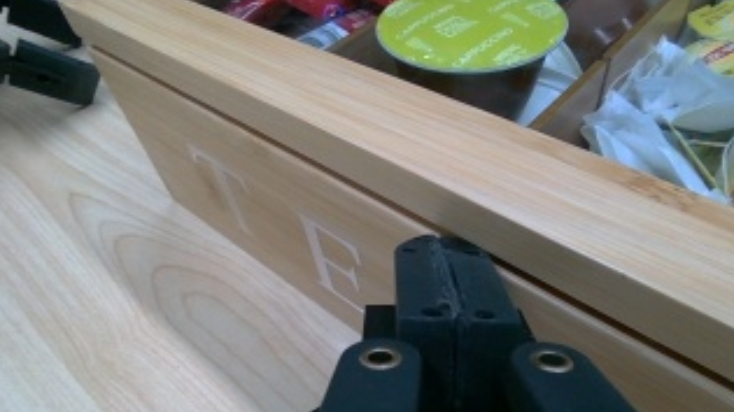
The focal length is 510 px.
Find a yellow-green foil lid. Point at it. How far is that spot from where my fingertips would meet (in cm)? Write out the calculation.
Where the fingertips would meet: at (435, 292), depth ≈ 11.2 cm
Yellow-green foil lid: at (460, 26), depth ≈ 13.8 cm
Forward = object depth - fingertip depth = 13.8 - 11.2 = 2.6 cm
Right of the fingertips ≈ 0.9 cm
Down from the fingertips ≈ -7.1 cm
Distance = sqrt(forward^2 + right^2 + down^2) = sqrt(2.6^2 + 0.9^2 + (-7.1)^2) = 7.6 cm
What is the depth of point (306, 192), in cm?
13.2
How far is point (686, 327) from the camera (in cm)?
7.6
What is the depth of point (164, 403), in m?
0.167
